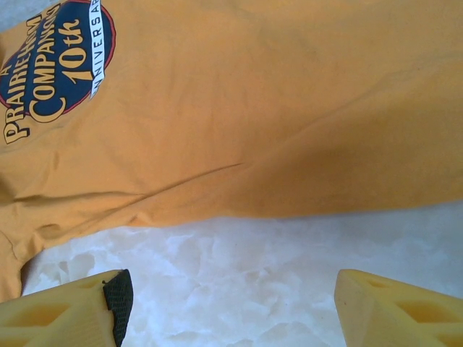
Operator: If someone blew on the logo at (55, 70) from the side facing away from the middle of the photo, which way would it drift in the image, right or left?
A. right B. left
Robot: A
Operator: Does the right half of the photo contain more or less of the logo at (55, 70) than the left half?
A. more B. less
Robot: B
